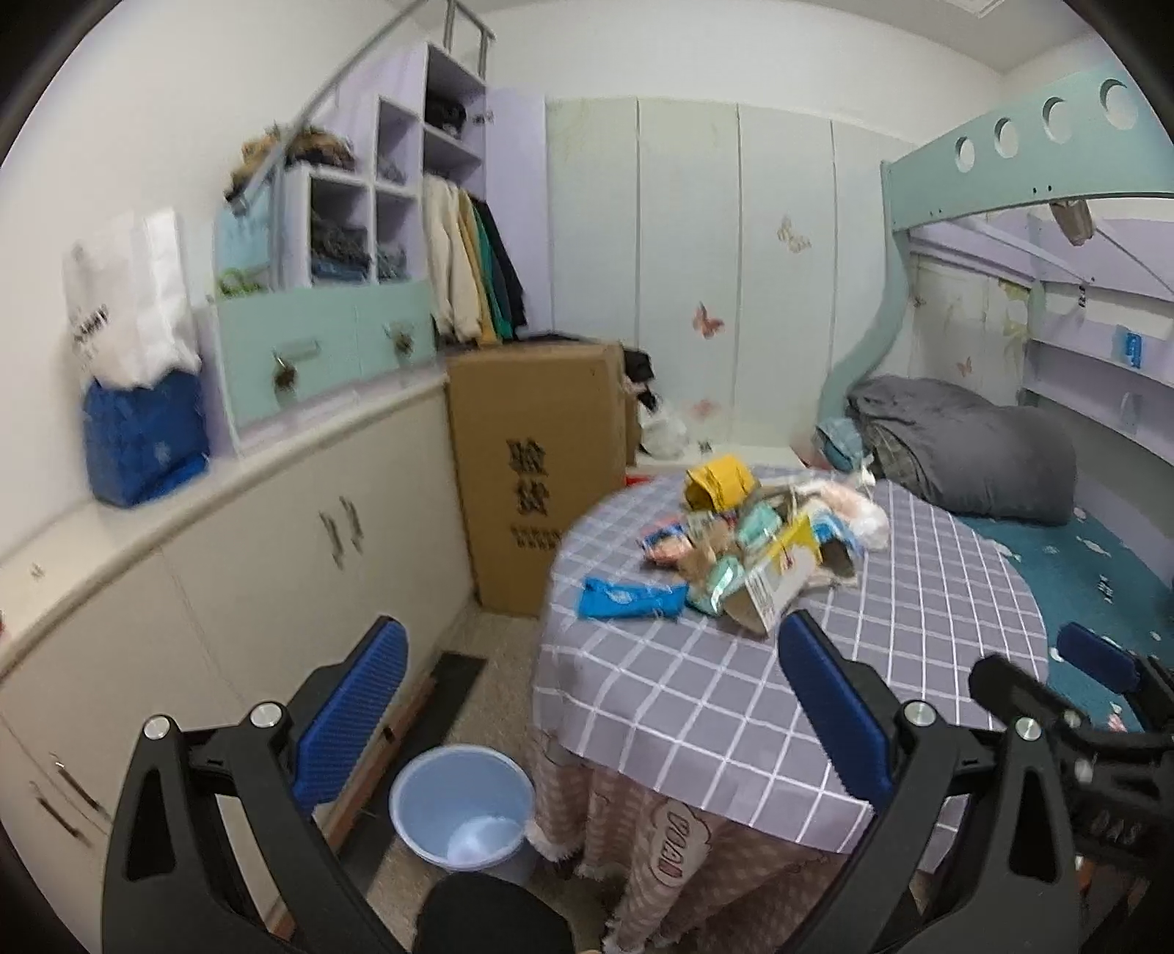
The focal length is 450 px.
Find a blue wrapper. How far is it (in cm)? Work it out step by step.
Location: (628, 599)
Edge pixels: (578, 597), (688, 605)
Apparent span = √((688 - 578)² + (605 - 597)²) = 110 px
Physical span ≈ 9.8 cm
Distance = focal length · physical span / apparent span = 450 · 9.8 / 110 = 40.1 cm
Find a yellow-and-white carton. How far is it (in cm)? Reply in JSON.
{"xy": [782, 580], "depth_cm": 34.0}
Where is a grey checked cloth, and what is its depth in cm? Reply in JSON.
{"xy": [734, 698], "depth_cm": 28.7}
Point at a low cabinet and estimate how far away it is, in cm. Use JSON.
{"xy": [221, 573], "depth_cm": 50.5}
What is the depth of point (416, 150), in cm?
101.3
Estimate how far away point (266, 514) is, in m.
0.608
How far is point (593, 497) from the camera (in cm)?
124.1
